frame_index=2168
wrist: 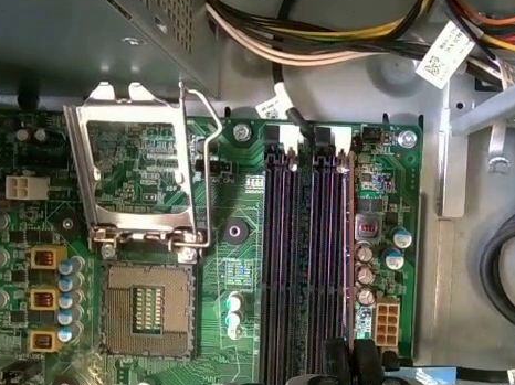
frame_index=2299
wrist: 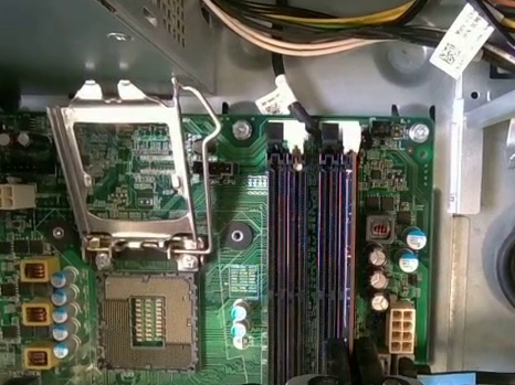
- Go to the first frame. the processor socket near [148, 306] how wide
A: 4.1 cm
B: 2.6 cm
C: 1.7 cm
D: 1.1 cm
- A: 4.1 cm
